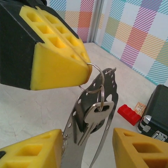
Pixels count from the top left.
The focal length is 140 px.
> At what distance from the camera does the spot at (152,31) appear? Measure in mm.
It's roughly 586 millimeters from the lens.
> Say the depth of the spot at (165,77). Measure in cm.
Looks like 58.4 centimeters.
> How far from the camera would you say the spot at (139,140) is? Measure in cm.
Somewhere near 7.1 centimeters.
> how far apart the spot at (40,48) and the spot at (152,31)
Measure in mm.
635 millimeters or so.
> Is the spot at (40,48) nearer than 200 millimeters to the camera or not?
Yes.
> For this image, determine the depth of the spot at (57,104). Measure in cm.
It's roughly 41.4 centimeters from the lens.
